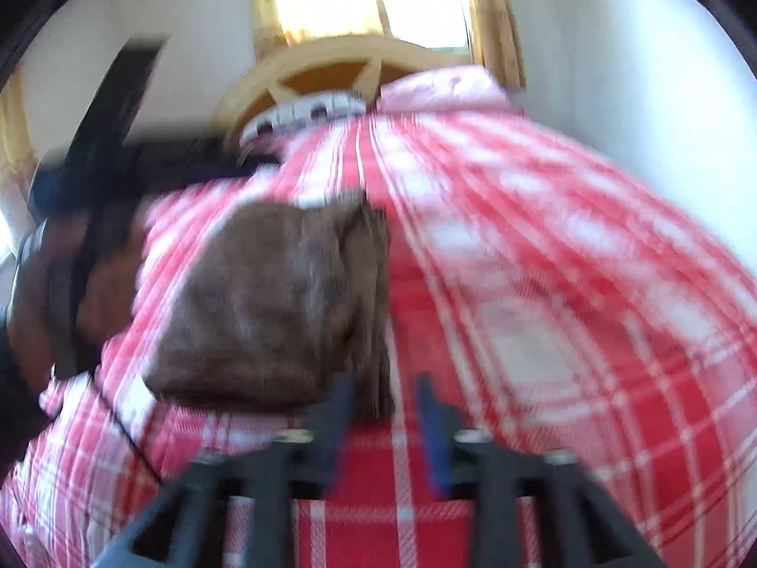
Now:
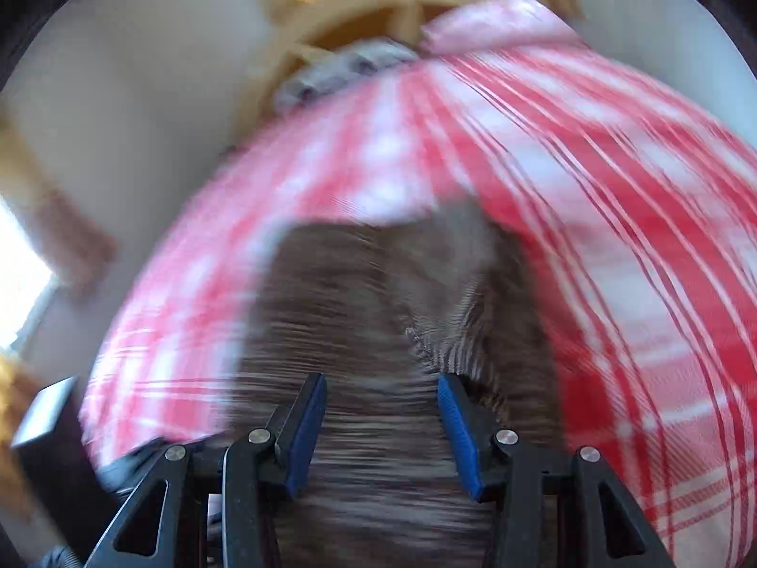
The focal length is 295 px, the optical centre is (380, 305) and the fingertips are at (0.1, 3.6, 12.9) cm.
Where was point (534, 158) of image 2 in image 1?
[417, 184]
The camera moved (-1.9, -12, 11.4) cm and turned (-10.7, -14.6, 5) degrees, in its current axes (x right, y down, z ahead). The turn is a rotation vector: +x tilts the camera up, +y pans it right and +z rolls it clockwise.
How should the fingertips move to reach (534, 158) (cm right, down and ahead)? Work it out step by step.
Same point in image 1: (417, 184)
Lens distortion: too large to triangulate
Depth: about 24.1 cm
Right of the camera: about 15.6 cm
Down from the camera: about -14.9 cm
Offset = (right, down, depth) - fingertips = (15.6, -14.9, 24.1) - (0.1, 3.6, 12.9) = (15.5, -18.5, 11.2) cm
Between the fingers? no
